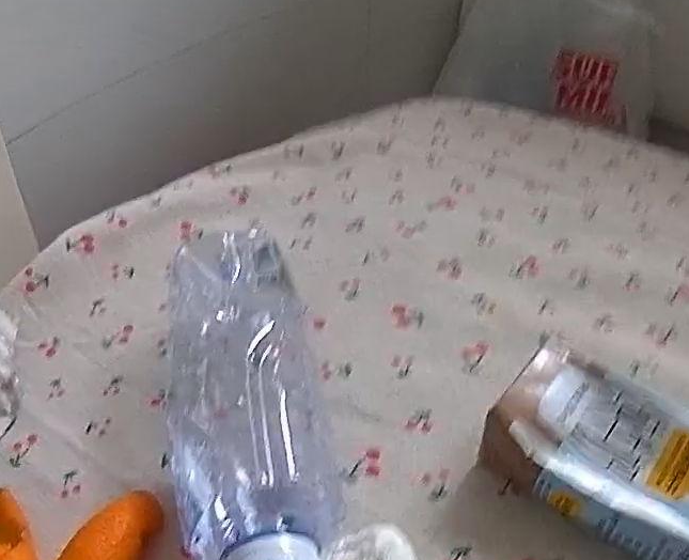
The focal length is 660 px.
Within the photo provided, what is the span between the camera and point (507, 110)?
0.520 metres

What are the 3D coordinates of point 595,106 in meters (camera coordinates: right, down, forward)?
(0.311, -0.241, 0.803)

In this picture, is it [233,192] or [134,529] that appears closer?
[134,529]

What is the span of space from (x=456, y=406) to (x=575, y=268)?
0.124 m

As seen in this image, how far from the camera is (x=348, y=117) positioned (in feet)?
2.620

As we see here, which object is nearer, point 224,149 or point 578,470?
point 578,470

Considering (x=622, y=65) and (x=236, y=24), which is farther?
(x=622, y=65)

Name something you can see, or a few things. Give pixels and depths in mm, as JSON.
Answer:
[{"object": "carton", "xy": [639, 478], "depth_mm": 220}, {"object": "bottle", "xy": [254, 402], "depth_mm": 224}]

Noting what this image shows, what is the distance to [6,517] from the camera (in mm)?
237

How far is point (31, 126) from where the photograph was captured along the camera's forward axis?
18.51 inches

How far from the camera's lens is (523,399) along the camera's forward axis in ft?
0.788

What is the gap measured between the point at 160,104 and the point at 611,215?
0.396 metres

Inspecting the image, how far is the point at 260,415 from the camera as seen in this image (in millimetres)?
220

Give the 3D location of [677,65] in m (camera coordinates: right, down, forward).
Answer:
(0.466, -0.347, 0.862)

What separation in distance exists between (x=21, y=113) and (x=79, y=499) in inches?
13.05

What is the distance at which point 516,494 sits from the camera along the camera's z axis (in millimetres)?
244

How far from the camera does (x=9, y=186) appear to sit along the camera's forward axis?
360 mm

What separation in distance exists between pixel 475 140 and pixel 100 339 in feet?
0.969
